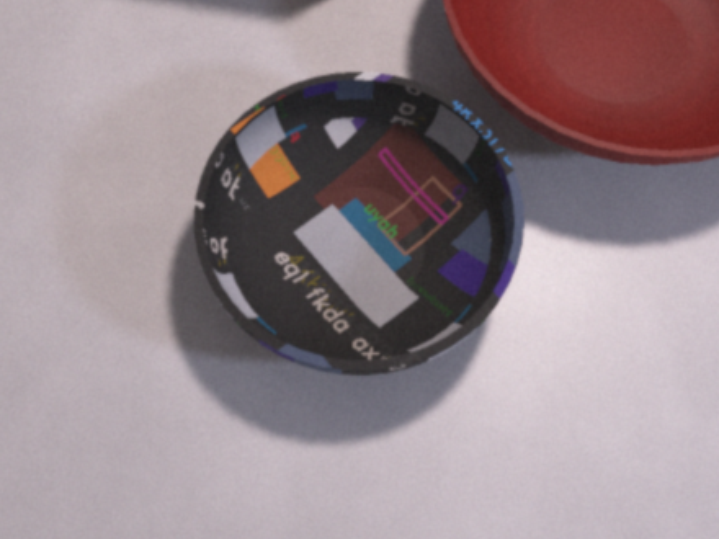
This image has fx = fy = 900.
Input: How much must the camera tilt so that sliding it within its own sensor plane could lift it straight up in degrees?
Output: Around 68°
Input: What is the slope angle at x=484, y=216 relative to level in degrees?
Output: Around 45°
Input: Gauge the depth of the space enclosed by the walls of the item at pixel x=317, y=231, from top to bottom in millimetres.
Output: Around 37 millimetres
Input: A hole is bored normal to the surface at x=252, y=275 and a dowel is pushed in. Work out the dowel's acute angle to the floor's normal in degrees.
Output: Around 33°
